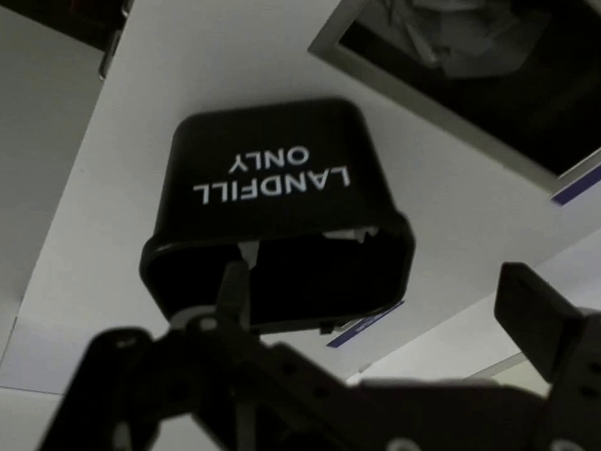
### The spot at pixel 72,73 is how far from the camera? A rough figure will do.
42 inches

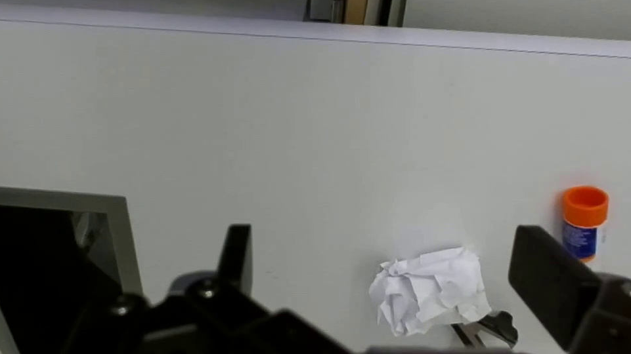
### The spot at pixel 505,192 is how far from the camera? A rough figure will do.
14 inches

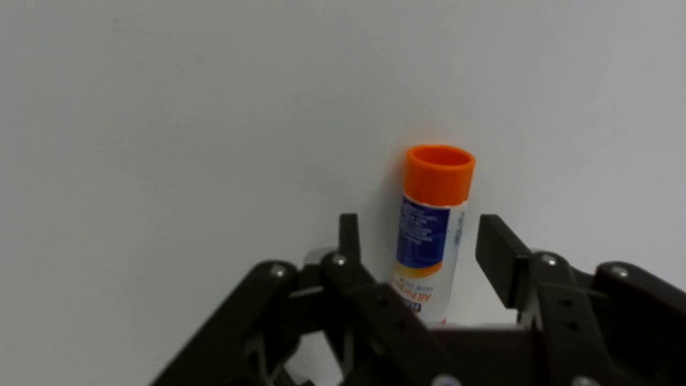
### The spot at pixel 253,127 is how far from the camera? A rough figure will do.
6 inches

